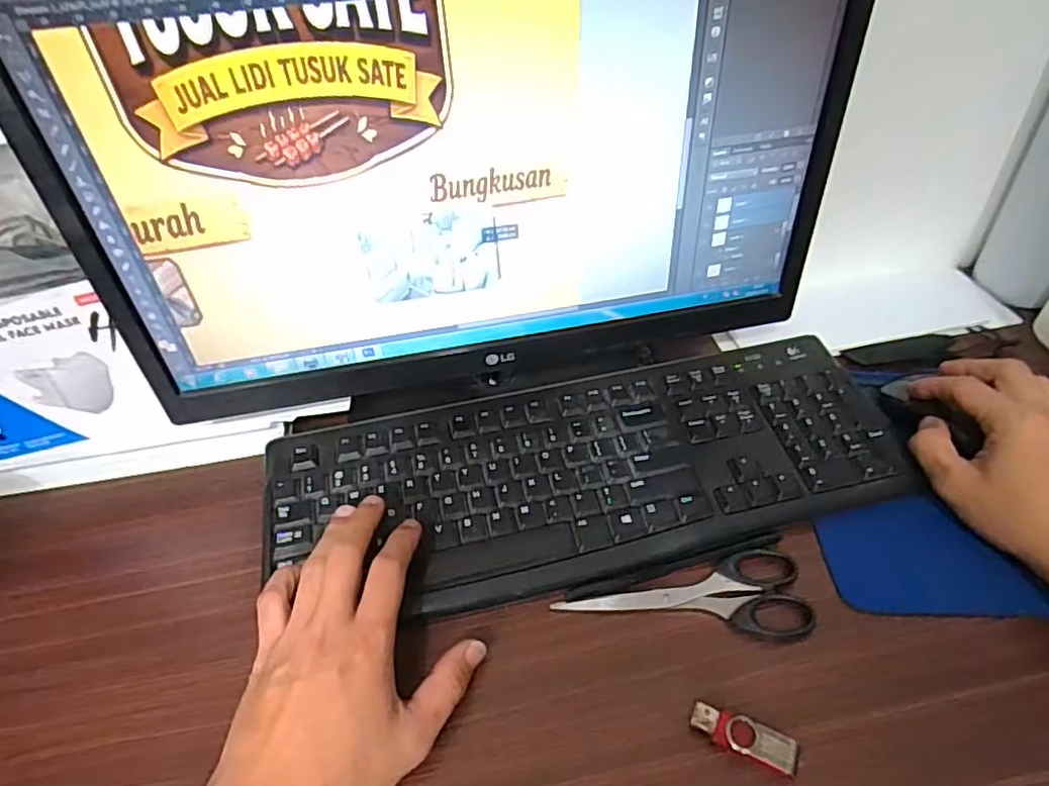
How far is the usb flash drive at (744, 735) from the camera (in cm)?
32.4
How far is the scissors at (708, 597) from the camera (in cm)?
37.9
